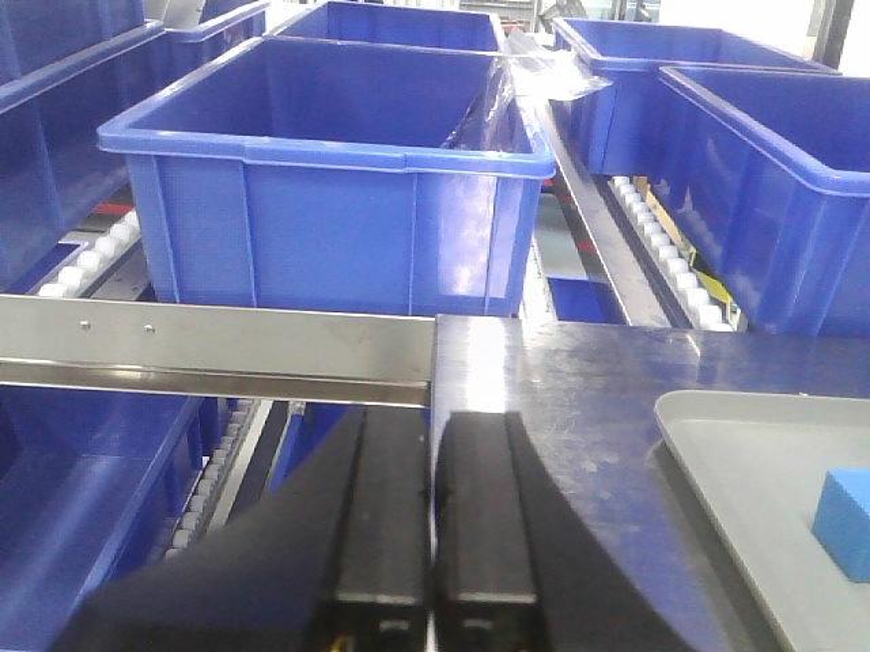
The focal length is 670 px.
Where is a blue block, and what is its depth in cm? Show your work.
Location: (848, 523)
Opposite edges: (840, 467), (840, 569)
Size in the image = 569 - 467 = 102 px
Real size ≈ 4.4 cm
Distance = focal length * real size / size in the image = 670 * 4.4 / 102 = 28.9 cm
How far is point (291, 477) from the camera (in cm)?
9.5
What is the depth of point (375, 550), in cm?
7.9
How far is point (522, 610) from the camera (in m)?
0.07
